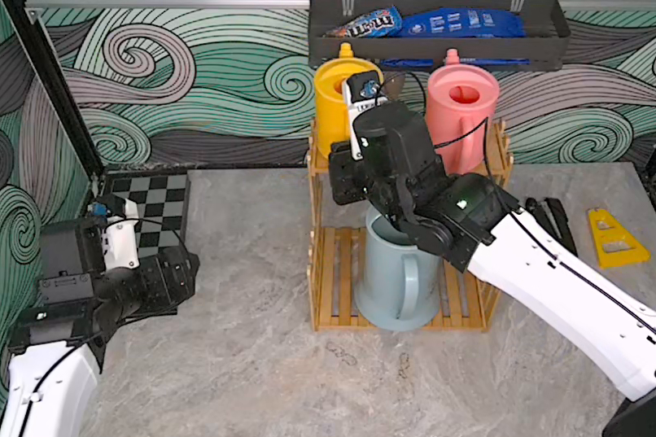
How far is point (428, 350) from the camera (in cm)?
96.9
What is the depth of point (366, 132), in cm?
55.0
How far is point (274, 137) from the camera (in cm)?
122.3
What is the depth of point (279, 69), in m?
1.110
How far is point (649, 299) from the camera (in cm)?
103.3
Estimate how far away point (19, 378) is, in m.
0.502
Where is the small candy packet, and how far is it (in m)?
(381, 23), 0.934 m
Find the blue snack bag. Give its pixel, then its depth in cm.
(439, 23), 94.2 cm
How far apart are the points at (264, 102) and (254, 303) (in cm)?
39.9
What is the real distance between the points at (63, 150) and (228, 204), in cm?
34.2
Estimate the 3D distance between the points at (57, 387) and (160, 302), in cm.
22.6
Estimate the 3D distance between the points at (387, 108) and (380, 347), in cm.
50.7
